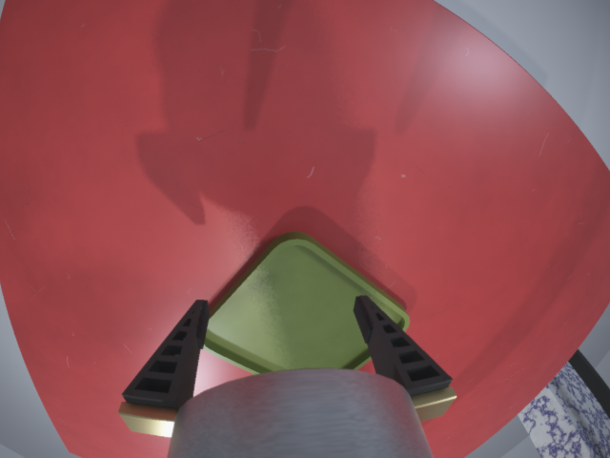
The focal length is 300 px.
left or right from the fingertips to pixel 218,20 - left
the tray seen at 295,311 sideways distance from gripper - 1.5cm to the right
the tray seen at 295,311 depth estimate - 21.7cm
